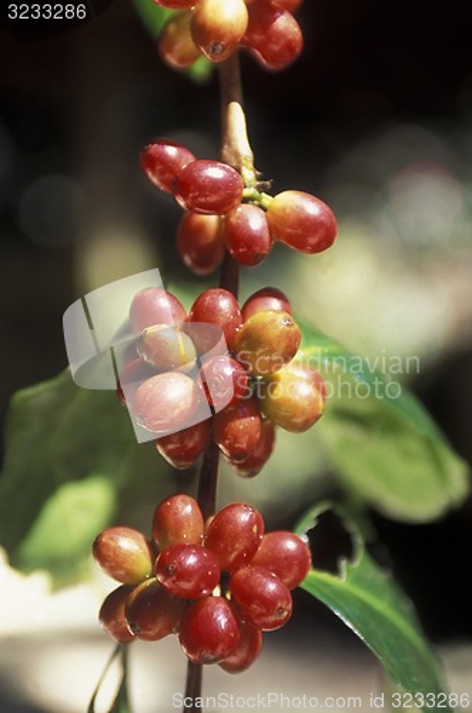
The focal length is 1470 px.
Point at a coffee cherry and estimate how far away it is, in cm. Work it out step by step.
Position in the image: (301, 221)
Endpoints: (270, 204), (332, 240)
Size in pixels = sqrt((332 - 270)^2 + (240 - 204)^2) = 72 px
Actual size ≈ 1.6 cm
Depth = focal length * actual size / size in pixels = 1470 * 1.6 / 72 = 32.7 cm
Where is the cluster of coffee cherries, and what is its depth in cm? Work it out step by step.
Position in the image: (201, 579)
Endpoints: (101, 568), (298, 582)
Size in pixels = sqrt((298 - 101)^2 + (582 - 568)^2) = 197 px
Actual size ≈ 4.3 cm
Depth = focal length * actual size / size in pixels = 1470 * 4.3 / 197 = 32.1 cm
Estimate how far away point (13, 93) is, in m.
0.394
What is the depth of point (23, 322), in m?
0.396
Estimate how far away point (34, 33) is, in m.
0.384
